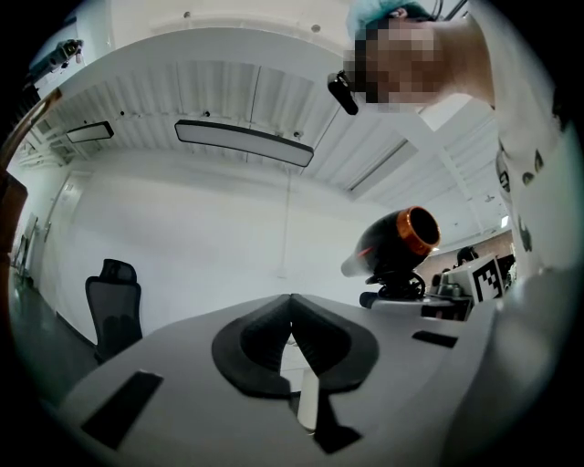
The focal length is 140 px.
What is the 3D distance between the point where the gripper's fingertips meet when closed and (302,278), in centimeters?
132.6

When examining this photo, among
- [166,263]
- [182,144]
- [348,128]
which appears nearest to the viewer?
[166,263]

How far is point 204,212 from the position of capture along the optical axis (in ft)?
4.160

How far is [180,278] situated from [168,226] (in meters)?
0.532

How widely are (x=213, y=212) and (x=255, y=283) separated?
2.722 ft

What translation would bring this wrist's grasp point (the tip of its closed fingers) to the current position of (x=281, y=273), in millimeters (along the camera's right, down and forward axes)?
(-103, 356, 1203)

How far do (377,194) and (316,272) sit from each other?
169.8 centimetres

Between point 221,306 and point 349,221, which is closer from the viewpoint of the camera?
point 221,306

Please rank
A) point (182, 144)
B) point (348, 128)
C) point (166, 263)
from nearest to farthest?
point (166, 263)
point (348, 128)
point (182, 144)

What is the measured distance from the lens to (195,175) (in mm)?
1350

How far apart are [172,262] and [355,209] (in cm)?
234.9

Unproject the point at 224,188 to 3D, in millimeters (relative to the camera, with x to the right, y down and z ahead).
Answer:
(-742, -485, 1418)

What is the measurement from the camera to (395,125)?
2.539 ft

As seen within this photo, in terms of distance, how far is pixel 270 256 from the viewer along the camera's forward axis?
1.336m

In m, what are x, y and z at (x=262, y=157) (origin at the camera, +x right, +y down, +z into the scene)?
(-0.356, -0.920, 1.562)

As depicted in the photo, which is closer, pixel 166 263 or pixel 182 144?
pixel 166 263

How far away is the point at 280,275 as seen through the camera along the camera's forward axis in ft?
4.281

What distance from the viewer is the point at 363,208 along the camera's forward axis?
202.7 centimetres

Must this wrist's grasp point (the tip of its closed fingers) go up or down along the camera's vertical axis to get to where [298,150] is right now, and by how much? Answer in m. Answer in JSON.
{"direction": "up", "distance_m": 0.717}

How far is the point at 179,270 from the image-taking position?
40.07 inches

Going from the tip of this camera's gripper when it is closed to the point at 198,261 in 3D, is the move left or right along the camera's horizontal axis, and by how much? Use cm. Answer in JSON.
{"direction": "left", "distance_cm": 85.4}

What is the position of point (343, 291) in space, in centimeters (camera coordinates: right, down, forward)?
(60.4, 69.3, 145.7)

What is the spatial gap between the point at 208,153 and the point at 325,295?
221.6 cm

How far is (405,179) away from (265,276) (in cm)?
229.0

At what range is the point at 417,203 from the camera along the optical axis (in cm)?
207.0

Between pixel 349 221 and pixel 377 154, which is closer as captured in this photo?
pixel 377 154

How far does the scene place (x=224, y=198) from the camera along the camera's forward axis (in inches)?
54.43
